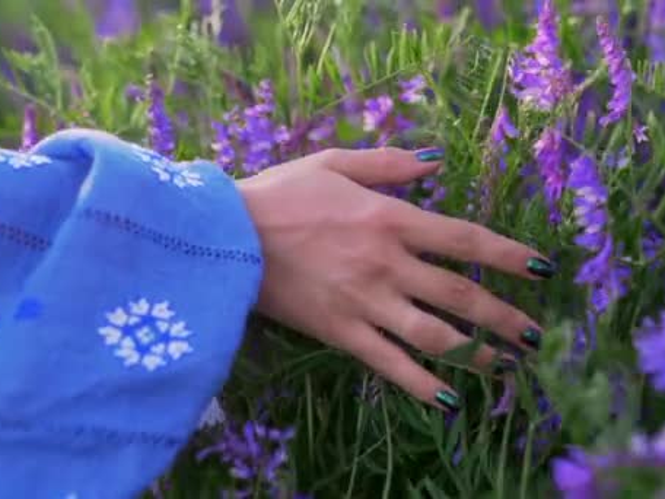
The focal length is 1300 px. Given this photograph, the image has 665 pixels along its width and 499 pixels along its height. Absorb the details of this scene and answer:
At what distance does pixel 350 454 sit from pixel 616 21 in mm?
600

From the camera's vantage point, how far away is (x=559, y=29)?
3.56ft

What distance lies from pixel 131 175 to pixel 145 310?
102 mm

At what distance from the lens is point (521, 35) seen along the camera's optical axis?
1.25 metres

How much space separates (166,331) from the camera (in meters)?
0.91

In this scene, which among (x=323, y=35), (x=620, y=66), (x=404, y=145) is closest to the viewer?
(x=620, y=66)

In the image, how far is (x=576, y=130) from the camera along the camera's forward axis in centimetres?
117

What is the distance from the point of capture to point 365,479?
1.02m

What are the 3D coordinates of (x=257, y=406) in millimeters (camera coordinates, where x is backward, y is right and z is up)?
(-1056, -61, -127)

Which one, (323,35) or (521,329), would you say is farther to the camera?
(323,35)

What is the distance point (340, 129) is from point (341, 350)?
322 mm

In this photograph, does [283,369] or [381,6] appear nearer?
[283,369]

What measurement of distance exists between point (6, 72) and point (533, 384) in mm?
1825

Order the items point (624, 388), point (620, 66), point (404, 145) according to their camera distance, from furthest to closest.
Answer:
point (404, 145) > point (620, 66) > point (624, 388)

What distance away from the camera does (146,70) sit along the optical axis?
143 centimetres

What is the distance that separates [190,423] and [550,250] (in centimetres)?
29

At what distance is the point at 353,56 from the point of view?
1249mm

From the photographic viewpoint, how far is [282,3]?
120 cm

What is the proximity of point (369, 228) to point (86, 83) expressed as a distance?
60 centimetres

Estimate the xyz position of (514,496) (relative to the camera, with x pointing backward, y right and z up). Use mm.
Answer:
(-882, 123, -168)

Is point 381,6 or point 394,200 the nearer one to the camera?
point 394,200

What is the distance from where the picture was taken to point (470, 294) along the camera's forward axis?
0.91 metres

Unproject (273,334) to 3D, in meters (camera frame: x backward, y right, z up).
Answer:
(-1.02, -0.05, -0.07)
